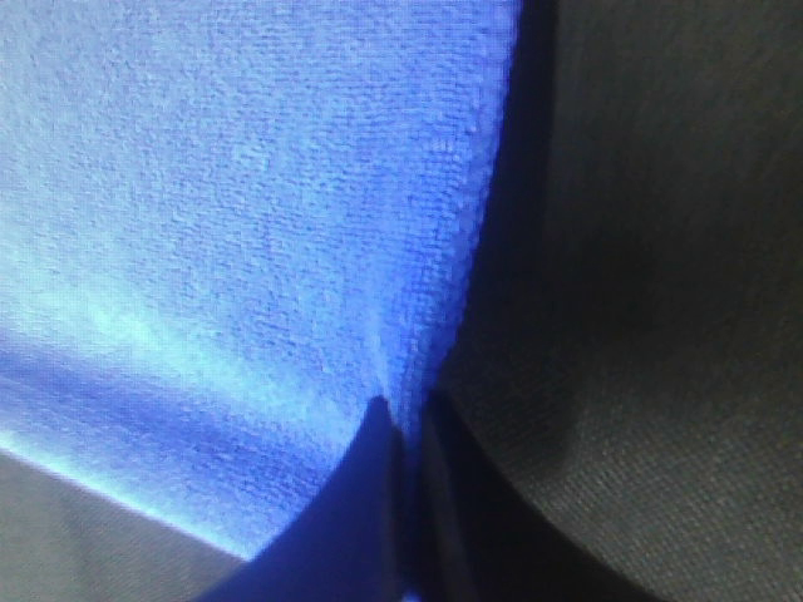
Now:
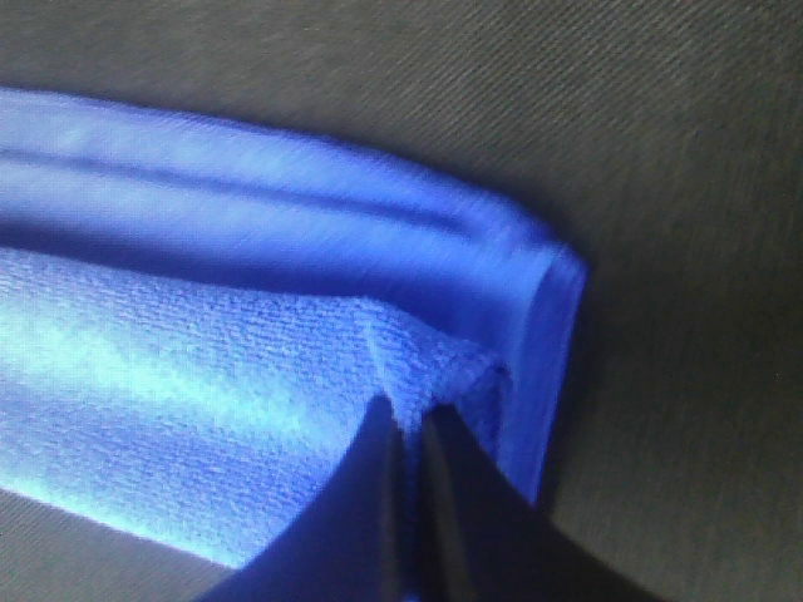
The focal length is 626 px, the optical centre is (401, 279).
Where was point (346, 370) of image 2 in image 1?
moved
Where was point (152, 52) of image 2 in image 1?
out of view
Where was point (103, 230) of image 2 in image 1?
out of view
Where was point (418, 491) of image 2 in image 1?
on the gripper
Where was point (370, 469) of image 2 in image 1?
on the gripper
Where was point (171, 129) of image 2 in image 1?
out of view
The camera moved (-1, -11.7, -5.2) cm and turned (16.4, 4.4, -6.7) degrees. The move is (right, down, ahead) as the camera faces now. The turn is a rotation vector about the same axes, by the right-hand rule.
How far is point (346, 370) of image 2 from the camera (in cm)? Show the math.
Match in image 1: it moved, so can't triangulate
Depth: about 14.5 cm
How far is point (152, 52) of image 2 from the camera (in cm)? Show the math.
Match in image 1: out of view, so can't triangulate
Depth: about 17.5 cm
